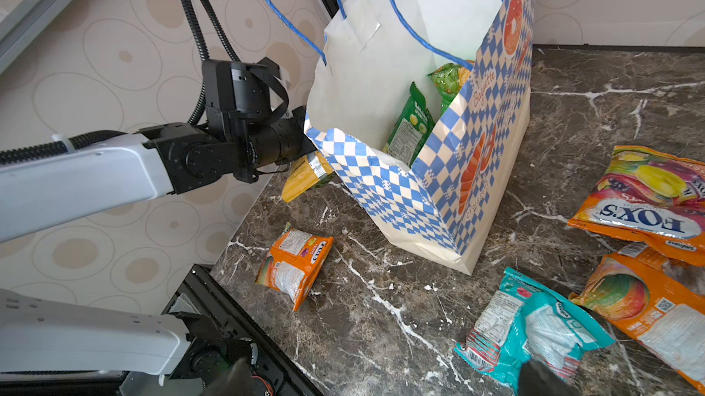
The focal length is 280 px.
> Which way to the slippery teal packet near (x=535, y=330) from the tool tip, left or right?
Right, no doubt.
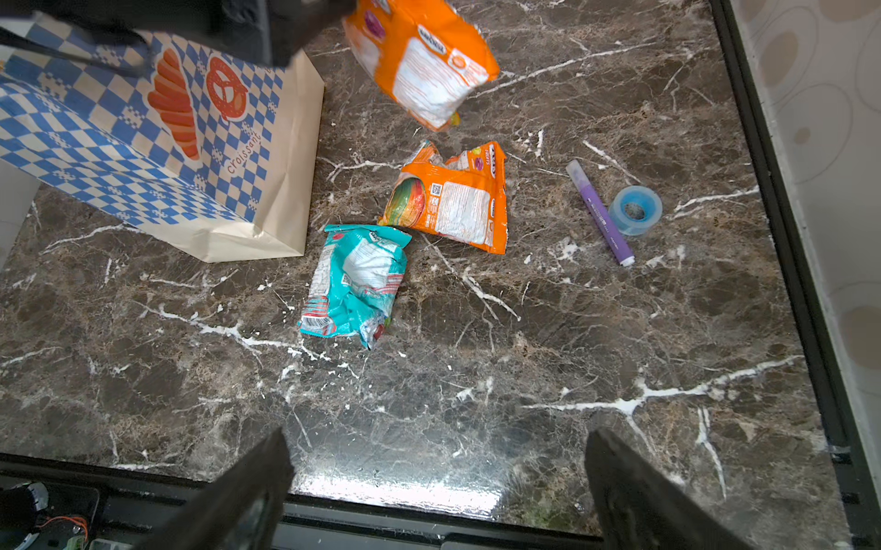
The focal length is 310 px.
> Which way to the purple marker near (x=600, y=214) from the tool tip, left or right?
Right, no doubt.
